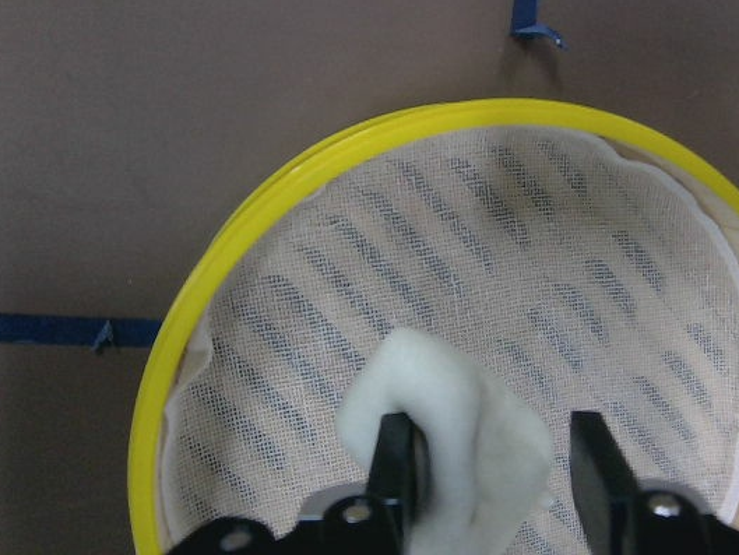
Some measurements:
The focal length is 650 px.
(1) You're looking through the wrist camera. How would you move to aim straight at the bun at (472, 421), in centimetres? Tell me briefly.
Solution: About 0.4 cm left and 0.7 cm up.
